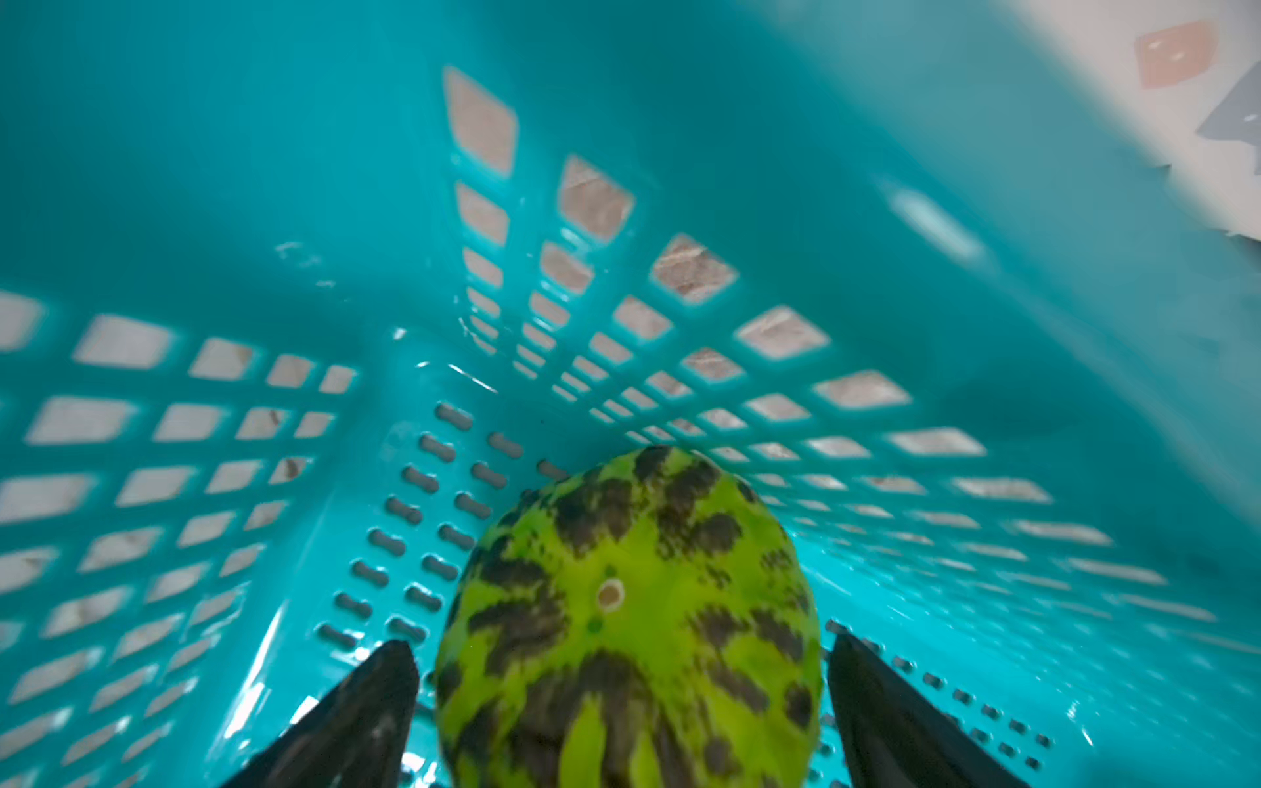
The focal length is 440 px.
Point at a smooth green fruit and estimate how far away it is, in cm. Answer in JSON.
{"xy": [628, 655], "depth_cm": 7.2}
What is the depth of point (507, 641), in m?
0.08
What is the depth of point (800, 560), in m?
0.14
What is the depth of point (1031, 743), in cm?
16.4
